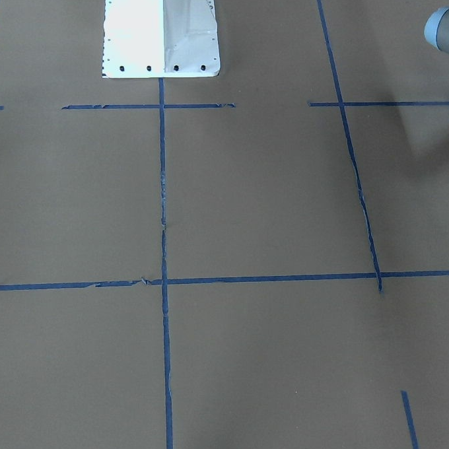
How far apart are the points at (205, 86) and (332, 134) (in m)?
0.300
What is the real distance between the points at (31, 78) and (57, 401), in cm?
68.8
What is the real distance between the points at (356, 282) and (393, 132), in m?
0.374
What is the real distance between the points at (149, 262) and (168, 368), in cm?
19.4
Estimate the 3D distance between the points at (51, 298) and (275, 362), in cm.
40.8
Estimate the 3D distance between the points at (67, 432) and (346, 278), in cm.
55.3
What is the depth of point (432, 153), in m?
0.977
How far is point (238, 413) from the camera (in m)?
0.749
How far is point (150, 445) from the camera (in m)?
0.724
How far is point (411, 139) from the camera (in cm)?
99.0
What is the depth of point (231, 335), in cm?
80.0
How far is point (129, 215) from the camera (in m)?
0.886
